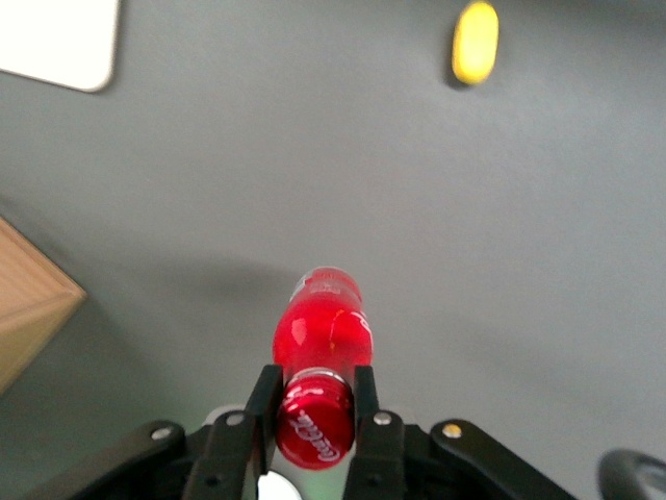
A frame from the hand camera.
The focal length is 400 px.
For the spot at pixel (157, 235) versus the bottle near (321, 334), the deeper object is the spot at pixel (157, 235).
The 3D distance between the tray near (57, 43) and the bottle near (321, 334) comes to 22in.
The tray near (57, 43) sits 20in from the camera.
